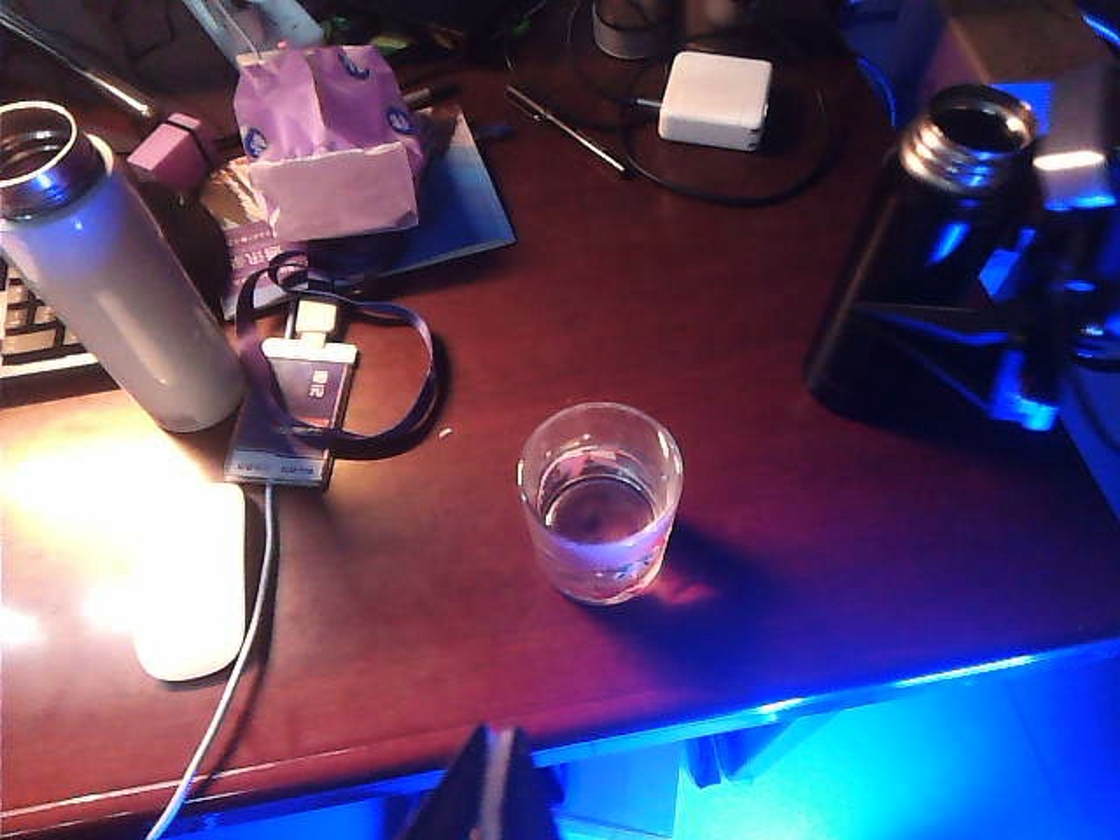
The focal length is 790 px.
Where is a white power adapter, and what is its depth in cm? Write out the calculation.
Location: (711, 98)
Endpoints: (664, 94), (766, 108)
Size in pixels = sqrt((766 - 664)**2 + (108 - 94)**2) = 103 px
Physical size ~ 7.8 cm
Depth = focal length * physical size / size in pixels = 790 * 7.8 / 103 = 59.8 cm
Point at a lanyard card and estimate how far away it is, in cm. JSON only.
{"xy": [294, 406], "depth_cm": 50.4}
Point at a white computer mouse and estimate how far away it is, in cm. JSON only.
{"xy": [189, 588], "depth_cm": 44.2}
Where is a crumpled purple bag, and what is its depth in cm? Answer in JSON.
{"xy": [331, 132], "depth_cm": 50.7}
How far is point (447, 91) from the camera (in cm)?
65.9
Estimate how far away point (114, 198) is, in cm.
37.5
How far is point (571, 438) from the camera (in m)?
0.404
